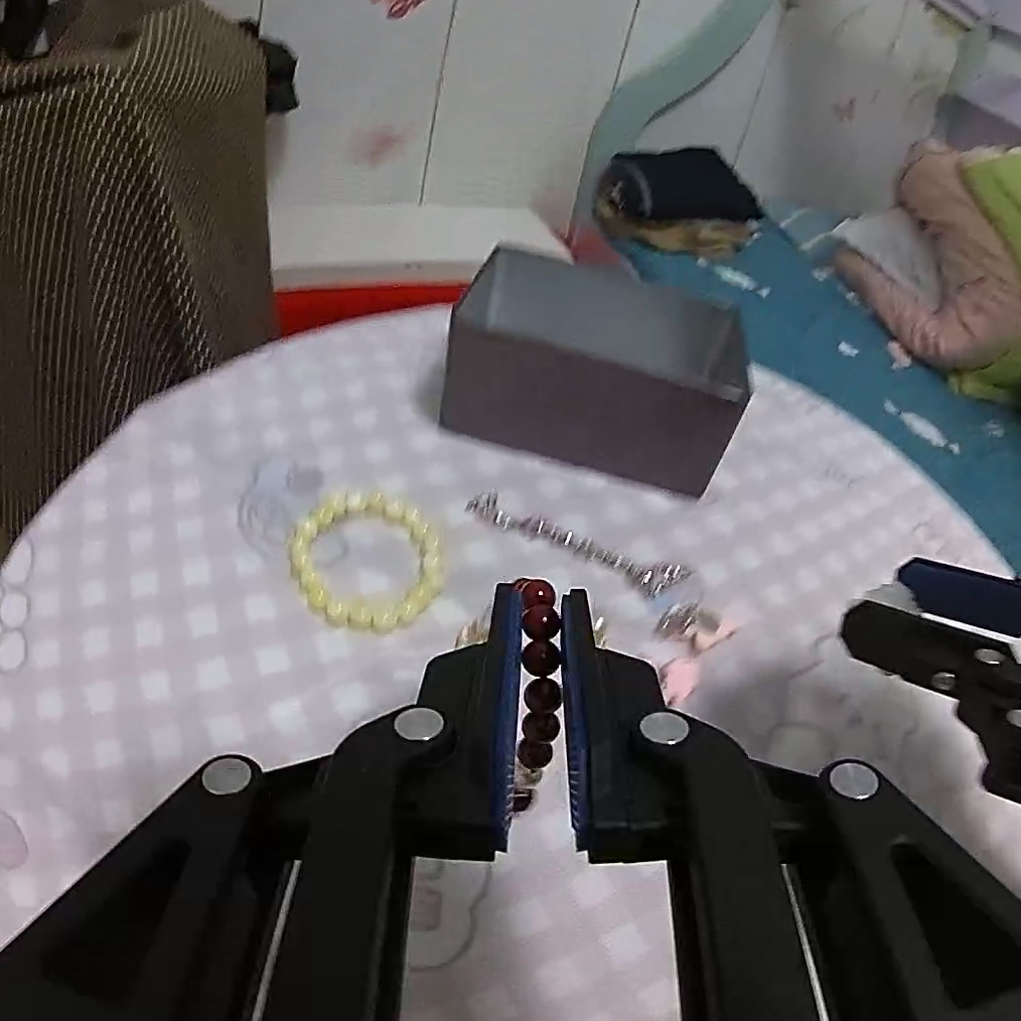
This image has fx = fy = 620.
Sliding the brown dotted cloth at [43, 241] over to the small pink charm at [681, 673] would move it in the image in this vertical direction: down.
If the grey rectangular box at [597, 368] were picked up and set down at the brown dotted cloth at [43, 241], it would have traveled across the image to the left.
Against the brown dotted cloth at [43, 241], in depth from the camera, the small pink charm is closer.
Carrying the small pink charm to the brown dotted cloth at [43, 241] means a horizontal move to the left in the frame.
In image terms, the vertical direction the small pink charm must move to reach the grey rectangular box at [597, 368] is up.
the depth move for the brown dotted cloth at [43, 241] to reach the grey rectangular box at [597, 368], relative to the camera, is closer
